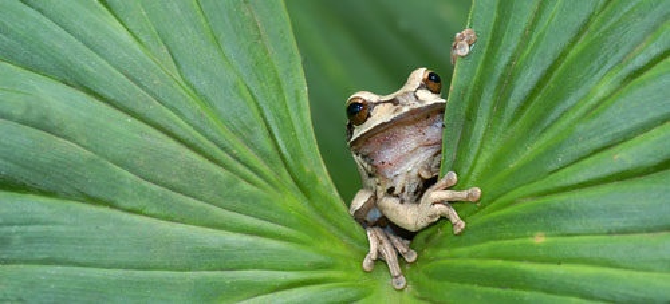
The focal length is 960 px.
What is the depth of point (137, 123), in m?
0.188
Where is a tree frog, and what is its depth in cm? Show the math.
Location: (399, 168)
Endpoints: (399, 288), (413, 71)
Apparent span = sqrt((413 - 399)**2 + (288 - 71)**2) = 217 px
Real span ~ 5.2 cm
Depth = focal length * real span / apparent span = 960 * 5.2 / 217 = 23.0 cm
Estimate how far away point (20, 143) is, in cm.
17.9
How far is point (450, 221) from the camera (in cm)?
19.4
